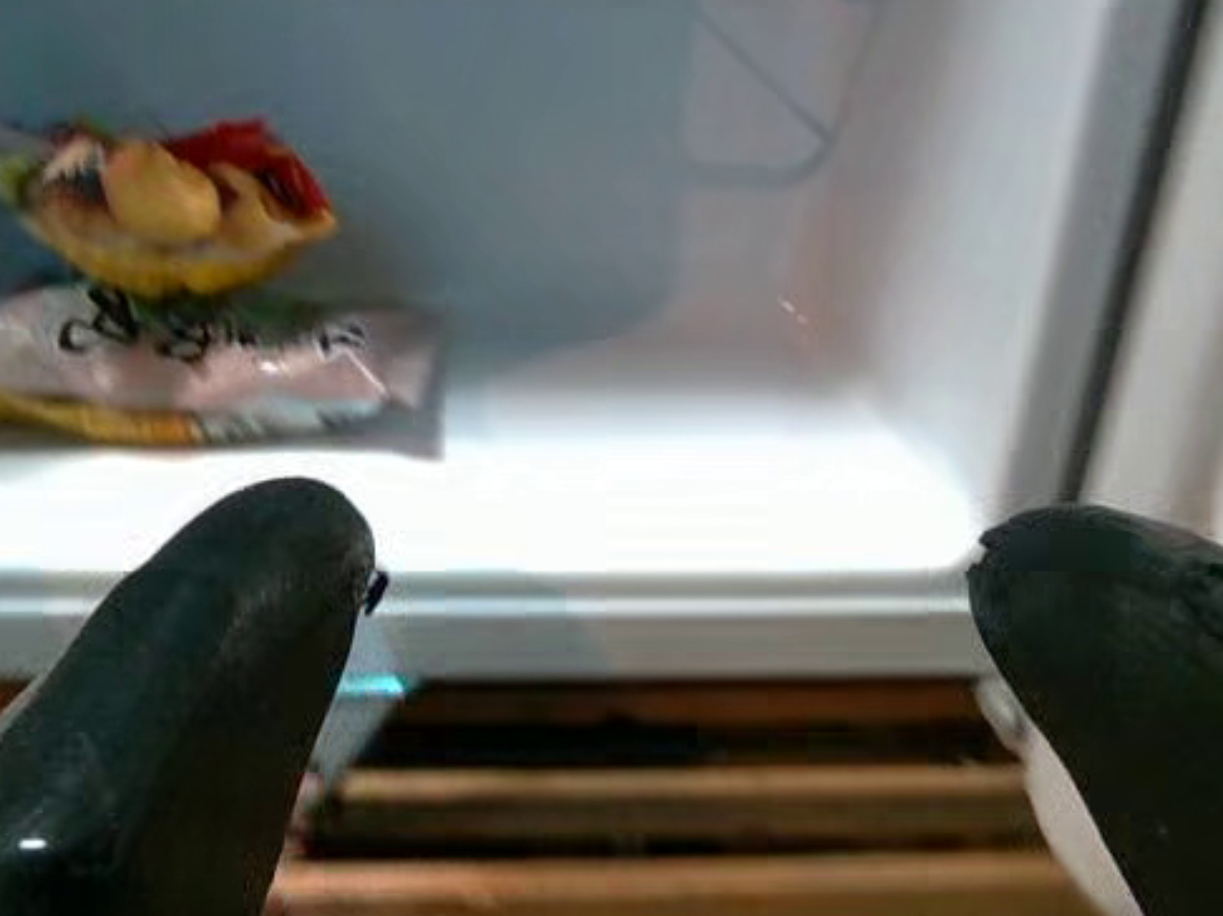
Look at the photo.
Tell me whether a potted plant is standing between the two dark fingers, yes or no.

No, there isn't one.

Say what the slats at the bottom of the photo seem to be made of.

The slats seem to be made of wood.

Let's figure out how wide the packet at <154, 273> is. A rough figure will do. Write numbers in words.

Five centimetres.

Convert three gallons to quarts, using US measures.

12 quarts

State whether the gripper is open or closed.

The gripper is open, with its two fingers spread wide apart.

